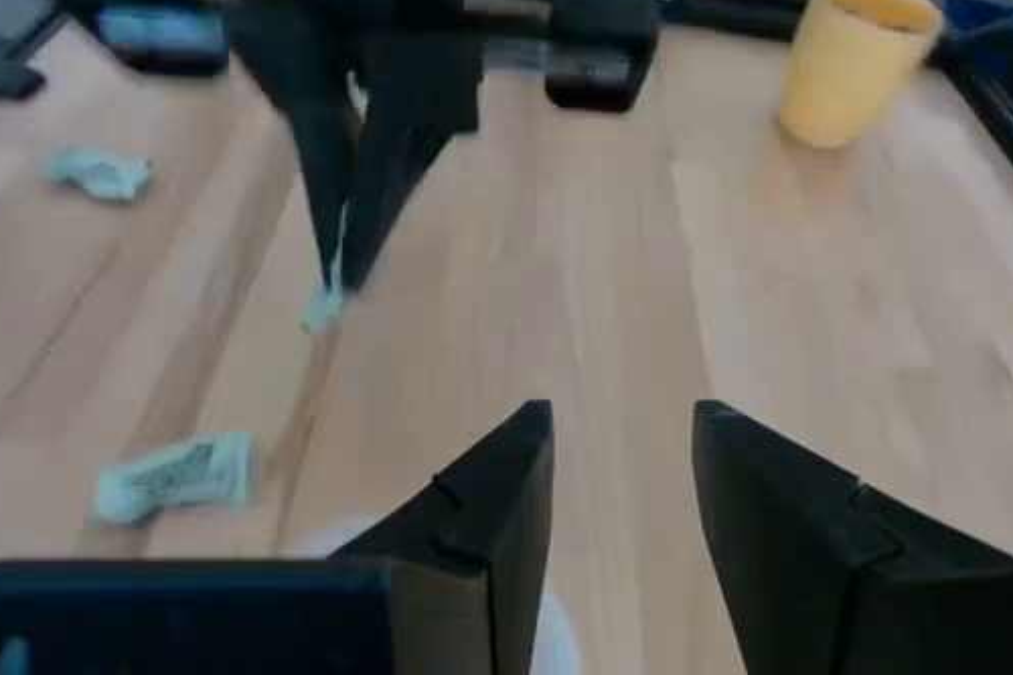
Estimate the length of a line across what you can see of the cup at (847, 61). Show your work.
Physical size ~ 7.8 cm
Opposite edges: (797, 36), (898, 86)
Size in the image = sqrt((898 - 797)**2 + (86 - 36)**2) = 113 px
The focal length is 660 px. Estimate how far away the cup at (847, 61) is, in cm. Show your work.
Distance = focal length * physical size / size in the image = 660 * 7.8 / 113 = 45.6 cm
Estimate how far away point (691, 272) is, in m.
0.39
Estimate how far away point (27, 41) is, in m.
0.42
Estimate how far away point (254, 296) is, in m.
0.33
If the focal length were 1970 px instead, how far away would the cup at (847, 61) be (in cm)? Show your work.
Distance = focal length * physical size / size in the image = 1970 * 7.8 / 113 = 136.0 cm
